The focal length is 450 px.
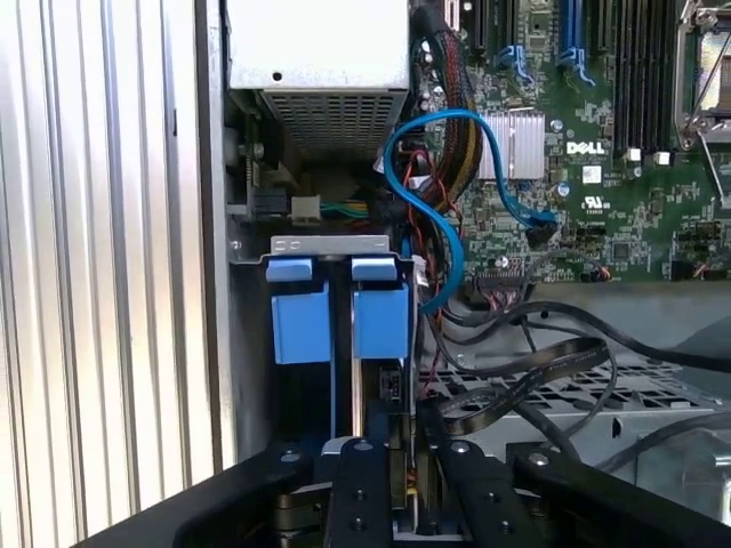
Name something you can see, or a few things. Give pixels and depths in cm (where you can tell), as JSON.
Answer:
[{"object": "disk", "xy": [356, 394], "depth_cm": 18.0}, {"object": "blue cable", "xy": [455, 246]}]

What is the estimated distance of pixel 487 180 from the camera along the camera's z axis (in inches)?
12.05

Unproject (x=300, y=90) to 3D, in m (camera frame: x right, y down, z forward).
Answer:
(-0.022, -0.066, 0.156)

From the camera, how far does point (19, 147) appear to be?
0.984 feet

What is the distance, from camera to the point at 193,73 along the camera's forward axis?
0.31m

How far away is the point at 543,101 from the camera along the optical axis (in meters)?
0.30

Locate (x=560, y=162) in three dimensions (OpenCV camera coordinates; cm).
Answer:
(13.3, -8.0, 30.6)

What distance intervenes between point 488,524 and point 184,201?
290 millimetres

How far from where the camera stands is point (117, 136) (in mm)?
304

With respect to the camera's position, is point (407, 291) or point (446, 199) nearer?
point (407, 291)

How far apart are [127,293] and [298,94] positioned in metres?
0.22

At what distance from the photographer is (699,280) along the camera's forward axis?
0.32 meters

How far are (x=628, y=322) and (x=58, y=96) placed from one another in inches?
17.02

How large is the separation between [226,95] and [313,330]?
9.0 centimetres

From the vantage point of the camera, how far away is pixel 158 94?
30.5 cm

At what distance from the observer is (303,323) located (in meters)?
0.17

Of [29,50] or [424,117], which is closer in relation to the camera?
[424,117]

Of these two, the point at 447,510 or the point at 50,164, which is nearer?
the point at 447,510
